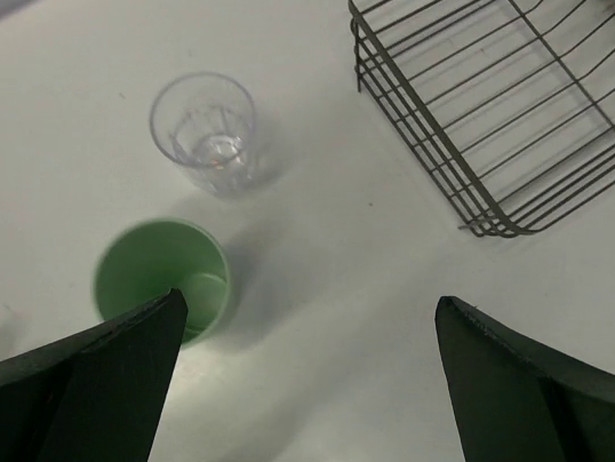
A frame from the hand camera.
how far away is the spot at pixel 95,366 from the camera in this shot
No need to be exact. 10 cm.
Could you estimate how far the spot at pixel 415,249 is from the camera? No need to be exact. 43 cm.
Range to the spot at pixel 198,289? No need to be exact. 41 cm.
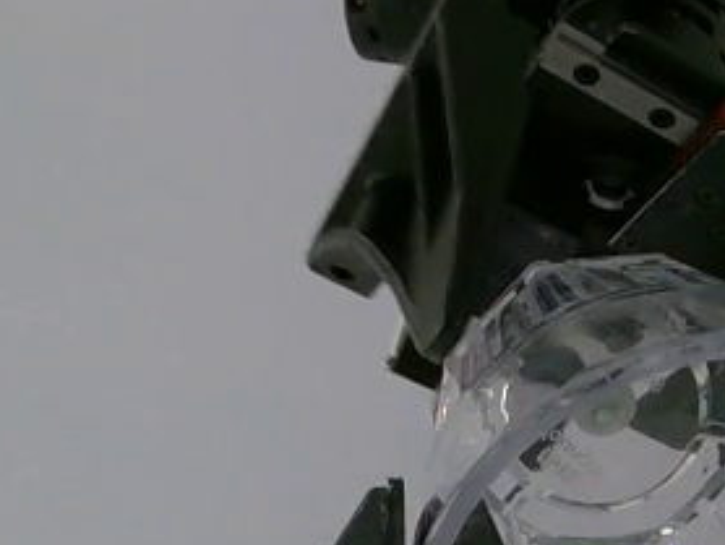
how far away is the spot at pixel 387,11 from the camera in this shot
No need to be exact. 32 cm.
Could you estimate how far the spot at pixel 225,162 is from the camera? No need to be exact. 83 cm.
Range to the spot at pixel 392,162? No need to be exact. 25 cm.
